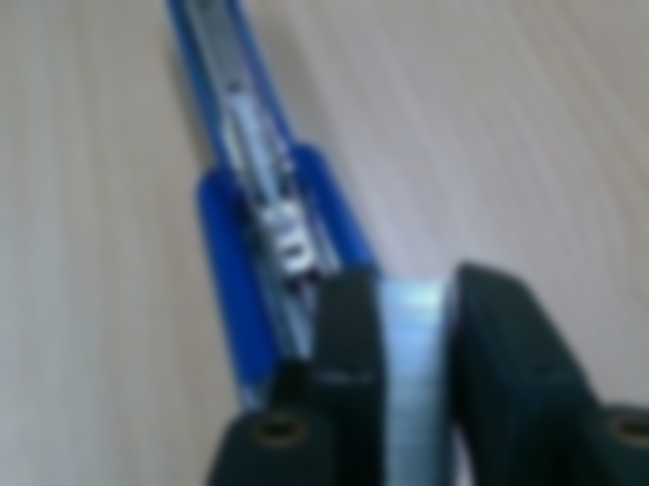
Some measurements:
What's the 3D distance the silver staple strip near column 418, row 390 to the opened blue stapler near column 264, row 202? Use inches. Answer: 5.3 inches
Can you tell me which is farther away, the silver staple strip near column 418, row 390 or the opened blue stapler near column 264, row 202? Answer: the opened blue stapler
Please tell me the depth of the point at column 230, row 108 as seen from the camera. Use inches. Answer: 9.3 inches
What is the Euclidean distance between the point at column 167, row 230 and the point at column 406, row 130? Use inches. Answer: 3.9 inches
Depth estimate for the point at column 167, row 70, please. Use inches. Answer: 11.5 inches
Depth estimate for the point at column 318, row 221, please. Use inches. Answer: 8.7 inches
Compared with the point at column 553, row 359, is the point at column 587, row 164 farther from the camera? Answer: yes
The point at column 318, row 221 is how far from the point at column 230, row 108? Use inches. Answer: 2.0 inches
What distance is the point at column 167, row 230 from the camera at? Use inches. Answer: 10.0 inches
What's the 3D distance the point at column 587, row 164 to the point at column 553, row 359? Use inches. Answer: 7.8 inches
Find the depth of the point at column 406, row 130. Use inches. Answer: 10.6 inches
